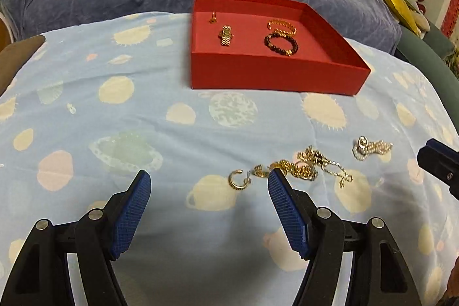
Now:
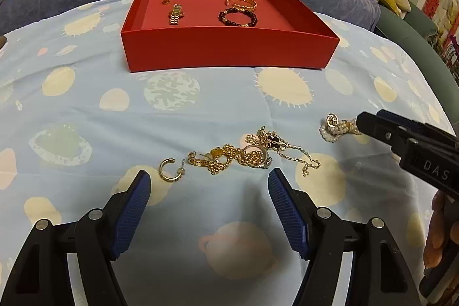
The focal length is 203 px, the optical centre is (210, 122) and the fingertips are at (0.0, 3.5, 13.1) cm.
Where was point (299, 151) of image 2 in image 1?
[338, 167]
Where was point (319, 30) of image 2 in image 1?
[353, 61]
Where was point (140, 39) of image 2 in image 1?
[205, 60]
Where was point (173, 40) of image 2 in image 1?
[233, 64]
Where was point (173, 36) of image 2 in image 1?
[233, 60]
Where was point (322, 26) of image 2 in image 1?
[355, 57]
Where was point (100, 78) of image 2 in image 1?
[162, 91]
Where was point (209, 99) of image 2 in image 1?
[265, 119]
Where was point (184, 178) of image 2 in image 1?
[250, 187]
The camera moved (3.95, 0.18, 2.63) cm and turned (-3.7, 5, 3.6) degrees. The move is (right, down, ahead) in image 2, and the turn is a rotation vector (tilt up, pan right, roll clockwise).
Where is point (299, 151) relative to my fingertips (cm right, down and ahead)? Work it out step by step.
In image 1: (338, 167)
Lens distortion: too large to triangulate
Estimated depth ~ 15.9 cm
Right of the camera ~ 7.6 cm
Down from the camera ~ 2.5 cm
From the fingertips = (right, down, depth) - fingertips = (7.6, 2.5, 15.9) - (0.0, 3.5, 13.1) = (7.6, -1.0, 2.8) cm
Between the fingers? no
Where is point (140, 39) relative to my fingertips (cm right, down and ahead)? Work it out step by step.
In image 1: (205, 60)
Lens distortion: too large to triangulate
Estimated depth ~ 16.4 cm
Right of the camera ~ -6.3 cm
Down from the camera ~ -7.5 cm
From the fingertips = (right, down, depth) - fingertips = (-6.3, -7.5, 16.4) - (0.0, 3.5, 13.1) = (-6.3, -11.0, 3.3) cm
Between the fingers? no
